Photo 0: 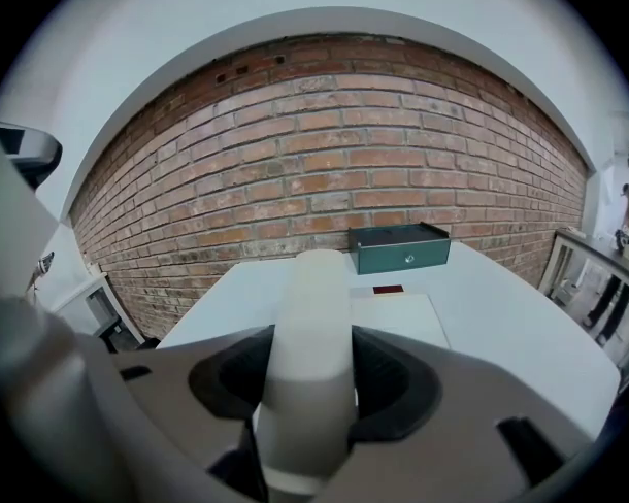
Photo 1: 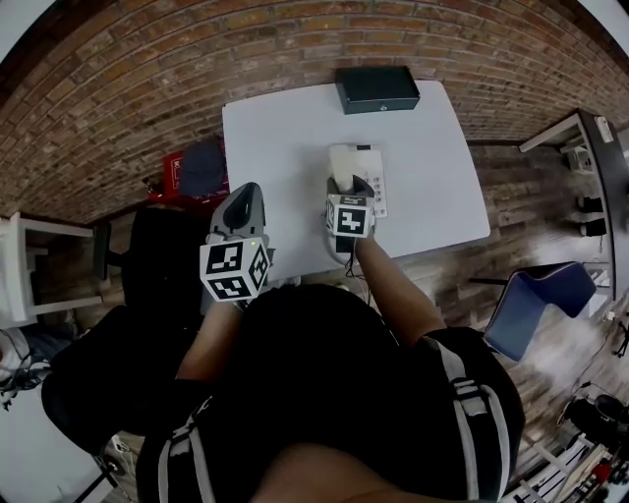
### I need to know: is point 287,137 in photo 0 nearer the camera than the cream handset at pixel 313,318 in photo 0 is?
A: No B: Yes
A

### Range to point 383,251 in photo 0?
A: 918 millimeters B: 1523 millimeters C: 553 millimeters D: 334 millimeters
D

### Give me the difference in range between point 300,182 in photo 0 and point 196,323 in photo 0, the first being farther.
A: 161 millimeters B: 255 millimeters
A

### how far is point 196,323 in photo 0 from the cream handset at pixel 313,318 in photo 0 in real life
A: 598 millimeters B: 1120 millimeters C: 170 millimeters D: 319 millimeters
D

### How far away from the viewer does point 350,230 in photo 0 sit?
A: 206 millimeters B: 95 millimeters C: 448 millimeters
C

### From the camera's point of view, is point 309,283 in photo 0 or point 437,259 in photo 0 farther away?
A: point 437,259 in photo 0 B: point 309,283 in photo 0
A

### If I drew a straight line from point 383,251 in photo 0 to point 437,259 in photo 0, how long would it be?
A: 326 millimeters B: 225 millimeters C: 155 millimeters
C

